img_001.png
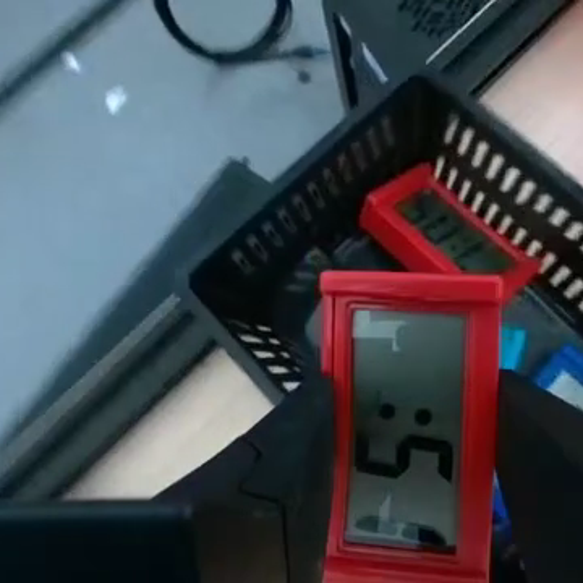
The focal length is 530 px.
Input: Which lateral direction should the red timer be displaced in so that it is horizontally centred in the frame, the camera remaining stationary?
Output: left
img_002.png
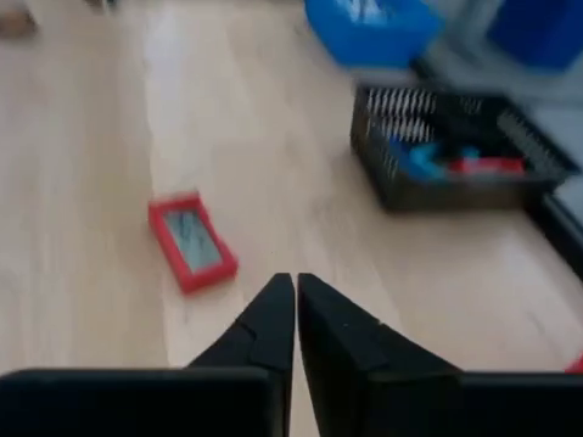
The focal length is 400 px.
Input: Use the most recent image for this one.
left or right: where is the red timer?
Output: left
